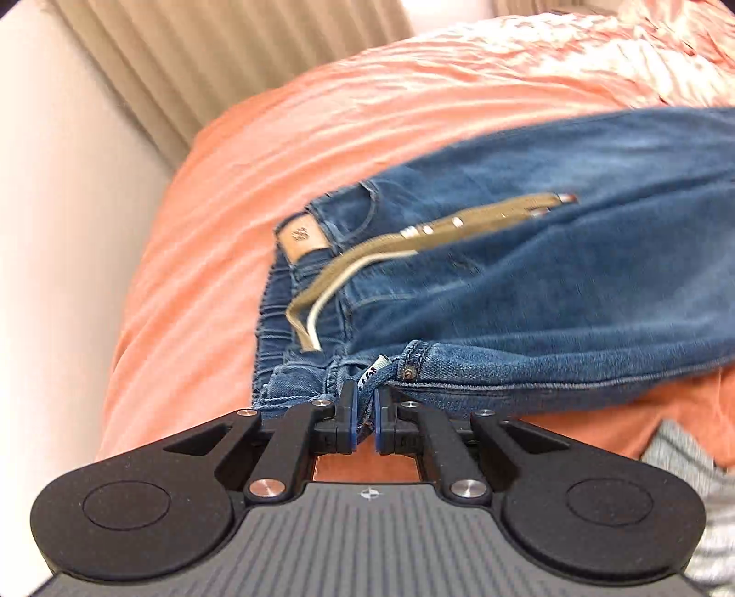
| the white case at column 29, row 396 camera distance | Not in view |
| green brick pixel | Green brick not visible |
